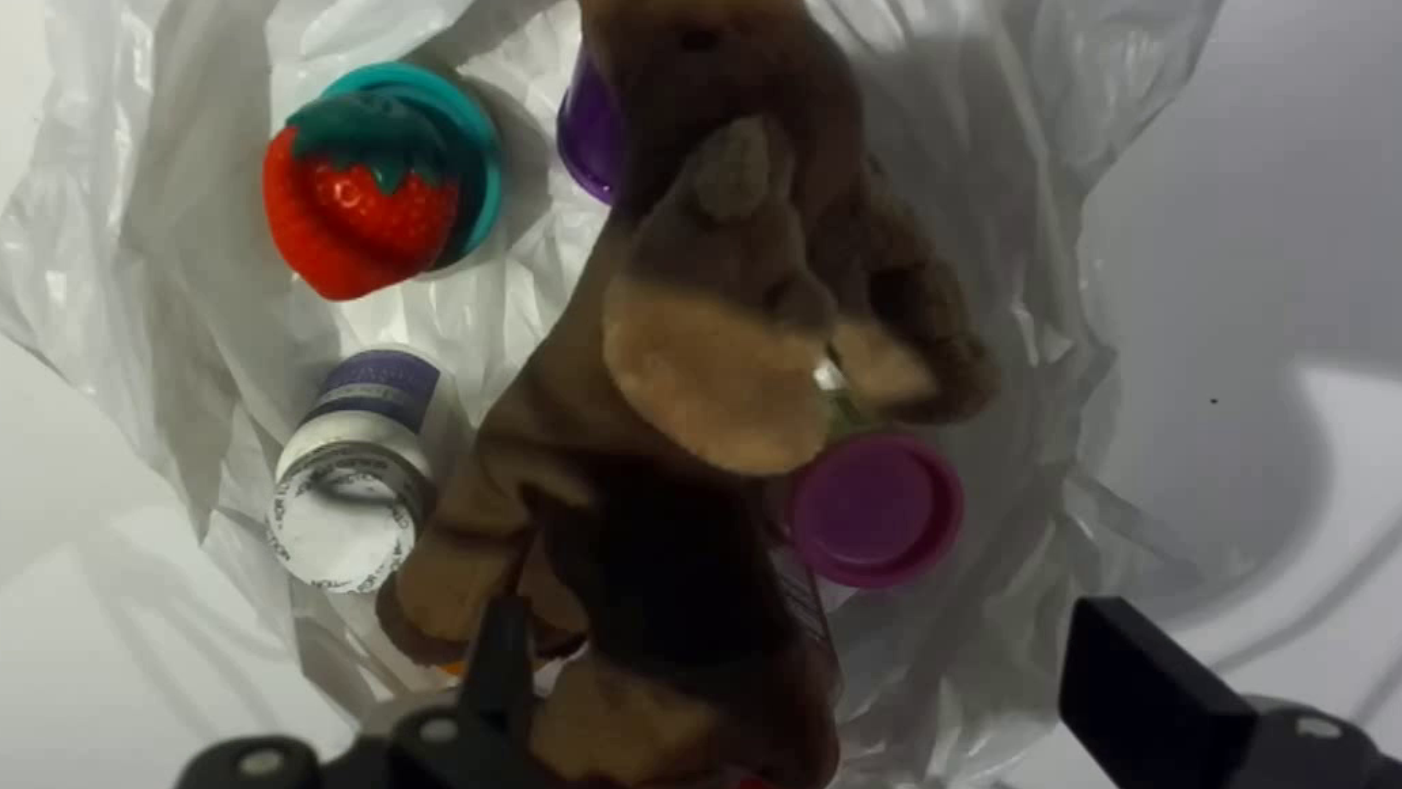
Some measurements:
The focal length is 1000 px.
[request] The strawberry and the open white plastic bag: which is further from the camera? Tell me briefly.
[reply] The open white plastic bag is farther.
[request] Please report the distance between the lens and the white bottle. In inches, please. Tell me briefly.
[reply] The camera is 10.3 inches from the white bottle.
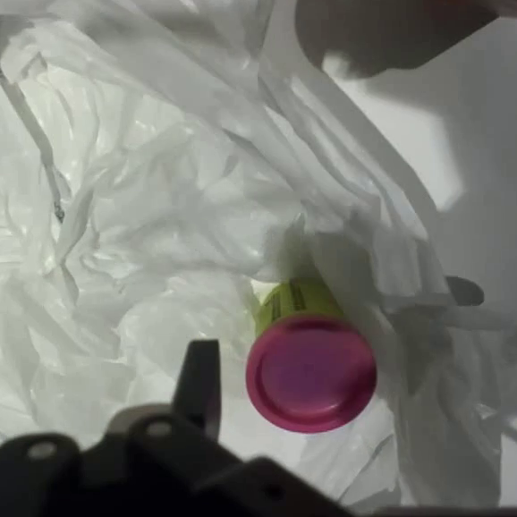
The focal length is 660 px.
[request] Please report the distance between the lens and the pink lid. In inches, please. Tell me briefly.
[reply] The camera is 10.0 inches from the pink lid.
